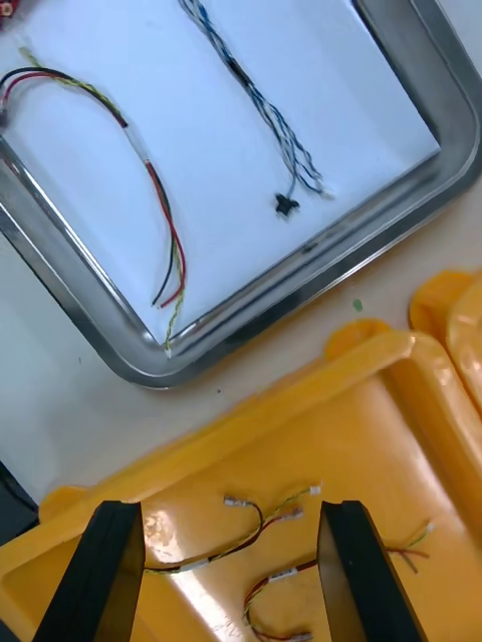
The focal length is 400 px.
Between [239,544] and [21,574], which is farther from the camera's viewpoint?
[239,544]

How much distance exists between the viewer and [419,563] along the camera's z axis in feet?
0.976

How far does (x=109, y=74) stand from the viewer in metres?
0.233

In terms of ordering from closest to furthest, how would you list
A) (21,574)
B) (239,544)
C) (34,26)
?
(34,26) → (21,574) → (239,544)

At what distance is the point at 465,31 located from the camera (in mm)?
223

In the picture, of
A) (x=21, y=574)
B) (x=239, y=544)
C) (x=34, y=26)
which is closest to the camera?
(x=34, y=26)

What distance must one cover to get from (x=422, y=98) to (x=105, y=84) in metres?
0.185

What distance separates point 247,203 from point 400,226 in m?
0.090

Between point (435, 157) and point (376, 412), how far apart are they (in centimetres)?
16.7

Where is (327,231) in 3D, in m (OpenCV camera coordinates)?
(0.059, -0.056, 0.247)

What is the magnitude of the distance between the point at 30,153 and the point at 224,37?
5.37 inches

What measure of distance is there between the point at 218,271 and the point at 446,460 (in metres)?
0.202

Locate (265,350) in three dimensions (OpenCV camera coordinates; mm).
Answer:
(22, 20, 269)

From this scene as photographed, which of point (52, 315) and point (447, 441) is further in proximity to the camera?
point (52, 315)

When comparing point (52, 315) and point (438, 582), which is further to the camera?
point (438, 582)

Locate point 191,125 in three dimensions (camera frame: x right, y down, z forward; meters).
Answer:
(-0.025, -0.118, 0.238)

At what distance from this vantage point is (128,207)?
0.818 ft

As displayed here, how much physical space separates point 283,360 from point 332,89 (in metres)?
0.169

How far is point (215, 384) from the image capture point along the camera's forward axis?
27.6cm

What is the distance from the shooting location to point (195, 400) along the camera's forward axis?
10.97 inches

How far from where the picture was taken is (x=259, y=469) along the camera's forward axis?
28.5 cm

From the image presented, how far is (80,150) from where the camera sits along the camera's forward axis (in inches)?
9.57

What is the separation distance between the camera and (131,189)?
24.7 cm
